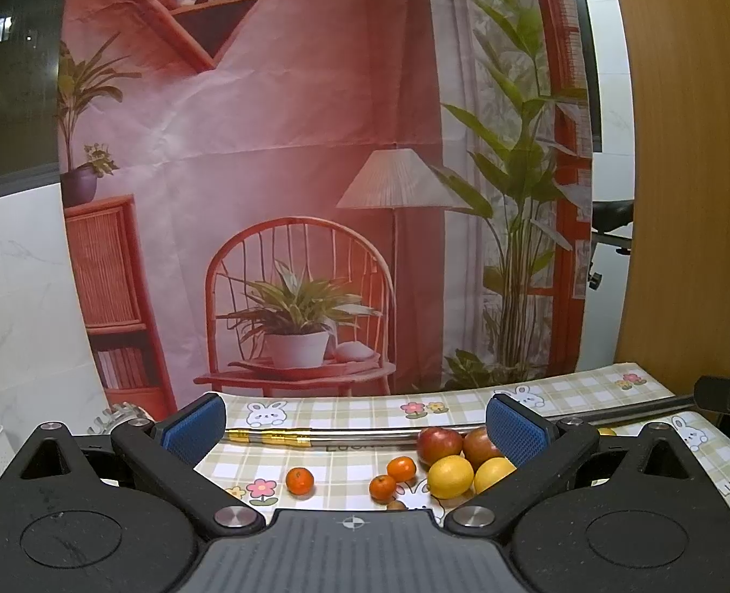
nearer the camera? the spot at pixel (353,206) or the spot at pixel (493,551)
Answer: The spot at pixel (493,551)
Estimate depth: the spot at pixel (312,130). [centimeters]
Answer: 75.1 centimeters
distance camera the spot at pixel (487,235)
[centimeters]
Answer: 85.4 centimeters
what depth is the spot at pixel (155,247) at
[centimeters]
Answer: 77.6 centimeters
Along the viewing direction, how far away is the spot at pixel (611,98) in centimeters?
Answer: 113.5 centimeters
